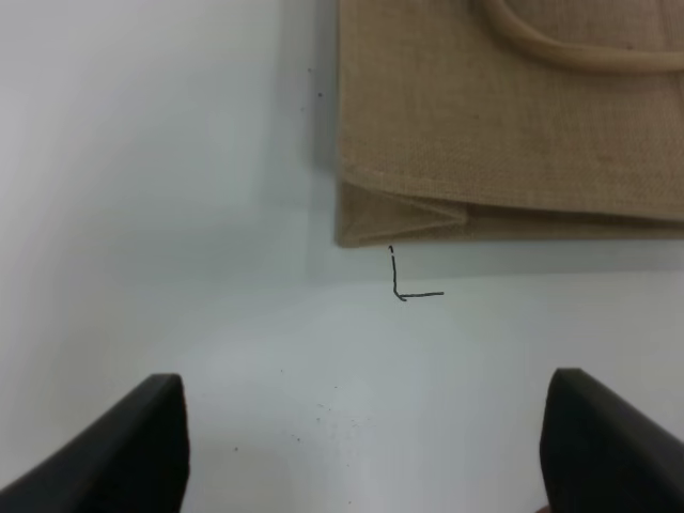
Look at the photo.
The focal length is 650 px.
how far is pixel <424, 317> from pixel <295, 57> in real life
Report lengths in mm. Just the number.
235
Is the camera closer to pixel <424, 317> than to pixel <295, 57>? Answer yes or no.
Yes
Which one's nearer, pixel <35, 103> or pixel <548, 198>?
pixel <548, 198>
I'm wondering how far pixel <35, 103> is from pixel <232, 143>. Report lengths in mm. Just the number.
147
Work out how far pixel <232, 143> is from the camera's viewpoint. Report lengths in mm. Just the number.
450
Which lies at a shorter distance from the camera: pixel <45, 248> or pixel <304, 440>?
pixel <304, 440>
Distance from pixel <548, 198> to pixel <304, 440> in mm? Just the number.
194
